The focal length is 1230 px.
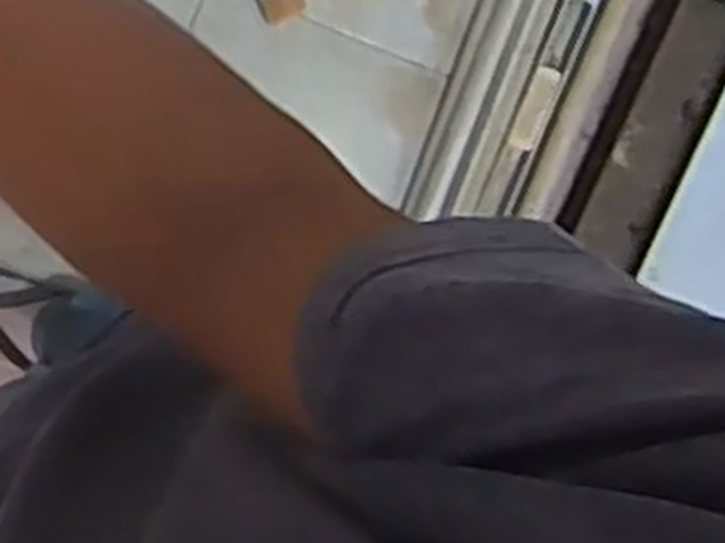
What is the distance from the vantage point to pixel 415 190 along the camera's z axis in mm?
1499

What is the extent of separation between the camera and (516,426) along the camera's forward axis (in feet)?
0.947

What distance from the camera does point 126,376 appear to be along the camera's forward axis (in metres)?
0.478

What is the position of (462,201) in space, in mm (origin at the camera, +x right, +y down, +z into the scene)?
(111, -83, 1485)

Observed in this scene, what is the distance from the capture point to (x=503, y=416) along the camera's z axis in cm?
29.3

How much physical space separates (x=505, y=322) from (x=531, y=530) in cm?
6.6

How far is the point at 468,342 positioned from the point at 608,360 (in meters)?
0.034

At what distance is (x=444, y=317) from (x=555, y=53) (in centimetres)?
119.5

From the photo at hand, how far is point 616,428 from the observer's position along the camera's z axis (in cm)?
27.3

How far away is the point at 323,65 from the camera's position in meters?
1.444

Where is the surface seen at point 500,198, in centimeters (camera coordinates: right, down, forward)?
(15.6, -8.8, 149.9)

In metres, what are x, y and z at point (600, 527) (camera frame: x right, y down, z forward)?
(0.044, 0.049, 0.255)

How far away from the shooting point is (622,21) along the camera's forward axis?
1480mm

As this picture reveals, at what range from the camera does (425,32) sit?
1.459 m

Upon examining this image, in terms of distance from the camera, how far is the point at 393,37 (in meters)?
1.458
